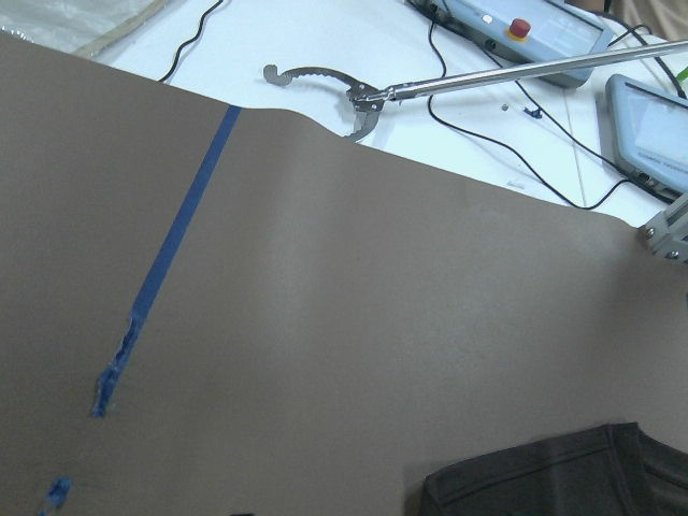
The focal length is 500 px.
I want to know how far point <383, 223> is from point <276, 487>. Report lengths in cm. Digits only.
19.9
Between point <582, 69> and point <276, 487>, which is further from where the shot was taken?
point <582, 69>
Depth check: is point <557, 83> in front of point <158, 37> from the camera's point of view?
No
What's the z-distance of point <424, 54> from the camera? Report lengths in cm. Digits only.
73.0
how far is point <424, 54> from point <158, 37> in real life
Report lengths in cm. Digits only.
36.5
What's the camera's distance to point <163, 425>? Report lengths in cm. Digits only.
25.8
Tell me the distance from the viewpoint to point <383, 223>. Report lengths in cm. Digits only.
37.6
